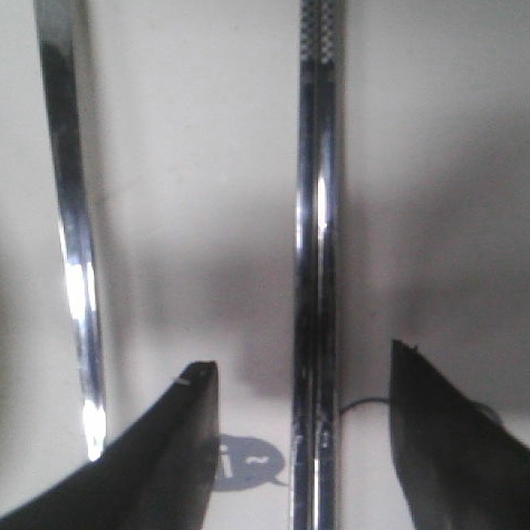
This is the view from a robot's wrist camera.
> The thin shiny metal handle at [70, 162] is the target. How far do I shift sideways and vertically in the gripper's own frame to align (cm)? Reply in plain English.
Move 5.4 cm to the left and 4.5 cm up.
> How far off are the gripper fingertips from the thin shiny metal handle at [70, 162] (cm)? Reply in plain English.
I'd put it at 7.5 cm.
